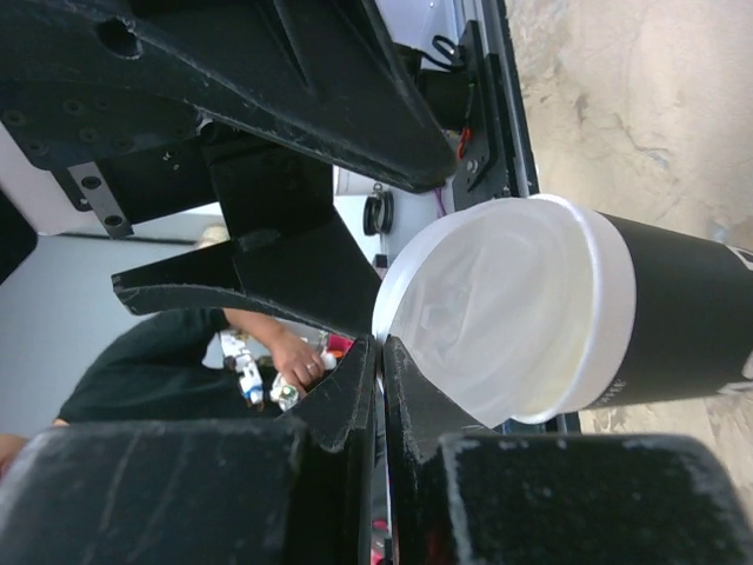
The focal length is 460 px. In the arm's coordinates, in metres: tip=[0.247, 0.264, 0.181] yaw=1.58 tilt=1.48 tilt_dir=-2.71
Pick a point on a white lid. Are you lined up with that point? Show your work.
White lid: at (495, 297)
Where the gripper would land, going straight down: (567, 350)
Offset right in the image ≈ -0.003 m
Offset up in the image ≈ 0.019 m
Image right, in the arm's axes = (cos(yaw), sin(yaw)) = (cos(1.58), sin(1.58)) = (-0.009, 1.000)
Image up, in the arm's axes = (-sin(yaw), cos(yaw)) = (-1.000, -0.009)
Move = offset right × image right + offset up × image up = -0.003 × (-0.009, 1.000) + 0.019 × (-1.000, -0.009) = (-0.019, -0.003) m
Goal = tip + move = (0.247, 0.264) + (-0.019, -0.003) = (0.228, 0.261) m
Distance to move = √((-0.019)² + (-0.003)²) = 0.019 m
Lined up (within 0.02 m)? 0.019 < 0.02, so yes
